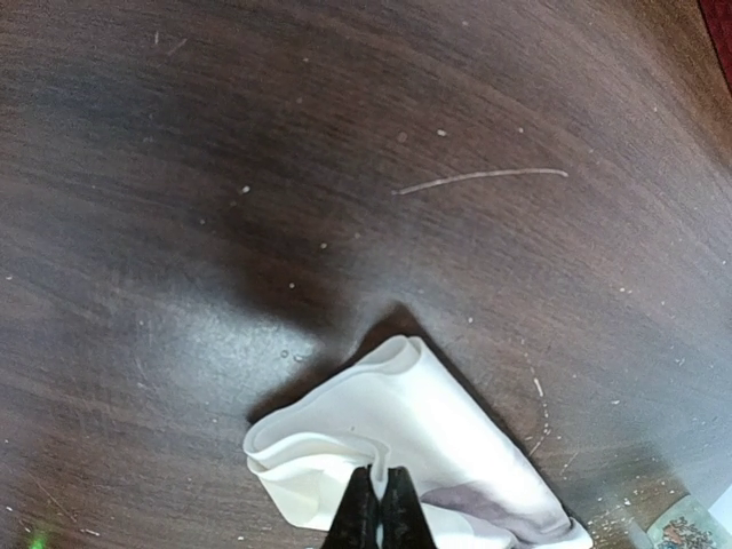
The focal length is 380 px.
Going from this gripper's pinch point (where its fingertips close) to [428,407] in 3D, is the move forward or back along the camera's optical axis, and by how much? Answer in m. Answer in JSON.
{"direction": "forward", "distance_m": 0.034}

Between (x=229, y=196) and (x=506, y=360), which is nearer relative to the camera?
(x=229, y=196)

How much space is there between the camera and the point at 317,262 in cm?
10.1

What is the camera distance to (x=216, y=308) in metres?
0.100

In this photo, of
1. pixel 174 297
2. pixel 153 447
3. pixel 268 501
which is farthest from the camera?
pixel 268 501

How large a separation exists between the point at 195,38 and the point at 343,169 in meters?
0.050

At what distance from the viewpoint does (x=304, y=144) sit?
0.087m

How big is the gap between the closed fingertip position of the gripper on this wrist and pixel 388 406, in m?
0.033

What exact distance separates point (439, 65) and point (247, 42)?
0.047 meters

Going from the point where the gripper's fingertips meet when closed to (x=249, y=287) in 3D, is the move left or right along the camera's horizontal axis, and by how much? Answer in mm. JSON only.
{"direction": "left", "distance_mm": 35}

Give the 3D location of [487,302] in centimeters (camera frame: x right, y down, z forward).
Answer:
(3.5, 0.5, 11.8)

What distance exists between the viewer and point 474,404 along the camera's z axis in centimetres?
13.2

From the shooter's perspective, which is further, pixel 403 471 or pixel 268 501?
pixel 268 501

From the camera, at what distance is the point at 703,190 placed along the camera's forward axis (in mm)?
119

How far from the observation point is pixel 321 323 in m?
0.109

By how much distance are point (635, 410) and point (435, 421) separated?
5.08 inches

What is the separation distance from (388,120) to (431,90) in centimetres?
1.4

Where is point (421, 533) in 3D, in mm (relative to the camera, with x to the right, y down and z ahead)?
(9, 48, 63)

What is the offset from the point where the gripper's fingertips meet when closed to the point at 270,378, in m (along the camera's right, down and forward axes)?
(-0.034, -0.024, 0.020)

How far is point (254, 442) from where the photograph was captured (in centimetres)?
12.1

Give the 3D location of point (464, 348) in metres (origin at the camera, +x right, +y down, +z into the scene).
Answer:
(0.029, 0.021, 0.124)

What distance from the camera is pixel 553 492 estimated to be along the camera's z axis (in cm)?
18.8

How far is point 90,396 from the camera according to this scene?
105mm

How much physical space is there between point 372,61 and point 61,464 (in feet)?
0.638

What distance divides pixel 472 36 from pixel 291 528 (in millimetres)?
202

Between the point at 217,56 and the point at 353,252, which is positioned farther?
the point at 353,252

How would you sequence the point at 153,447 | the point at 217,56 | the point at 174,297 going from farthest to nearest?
1. the point at 153,447
2. the point at 174,297
3. the point at 217,56
